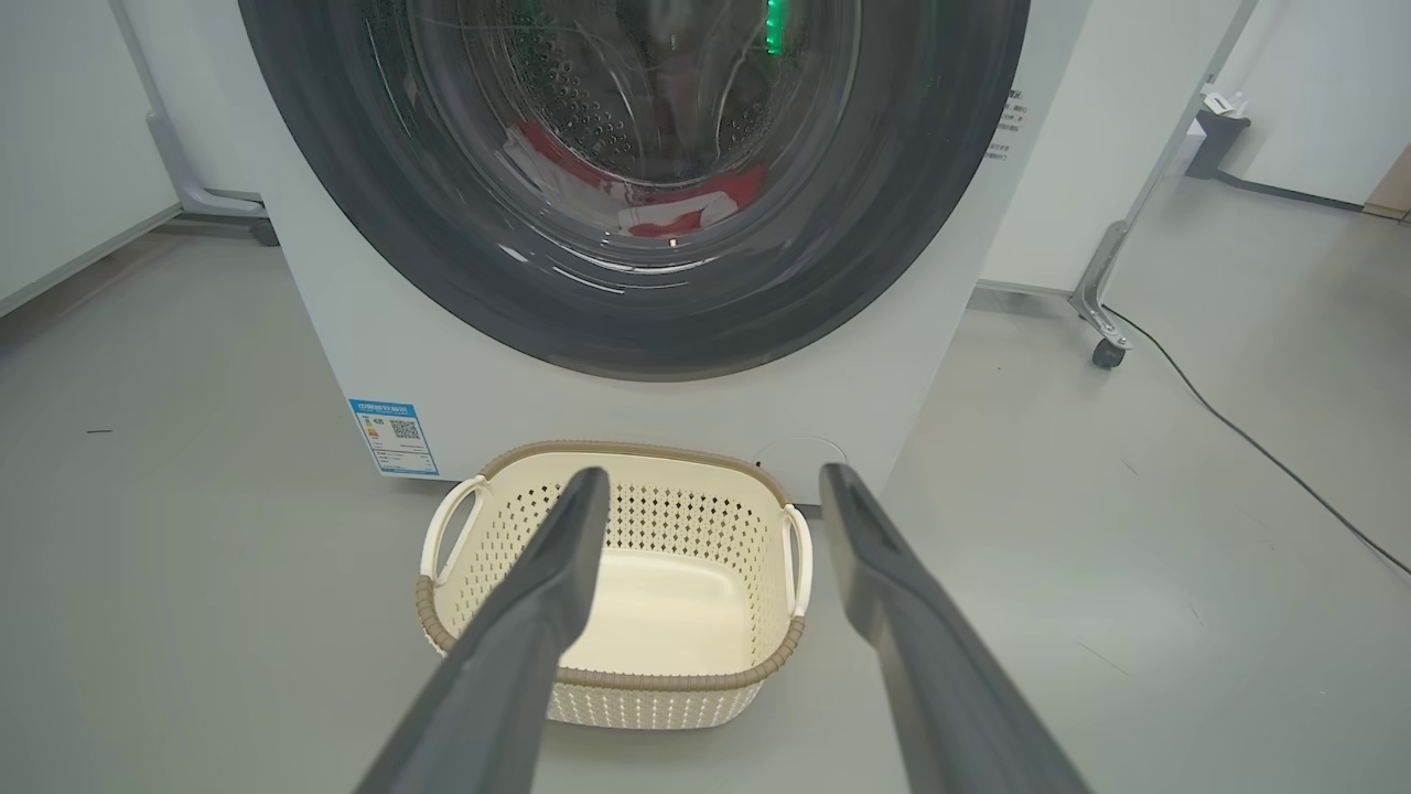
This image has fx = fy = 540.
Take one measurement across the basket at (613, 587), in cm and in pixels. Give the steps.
Real size ~ 23.9 cm
Opposite edges: (598, 726), (630, 444)
Size in the image = sqrt((630 - 598)**2 + (726 - 444)**2) = 284 px
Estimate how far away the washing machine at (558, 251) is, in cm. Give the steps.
Real size ~ 56.3 cm
Opposite edges: (284, 251), (986, 251)
Size in the image = 986 - 284 = 702 px
Distance = focal length * real size / size in the image = 540 * 56.3 / 702 = 43.3 cm
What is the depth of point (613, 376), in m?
0.48
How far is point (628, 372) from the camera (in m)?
0.46
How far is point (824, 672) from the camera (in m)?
0.54
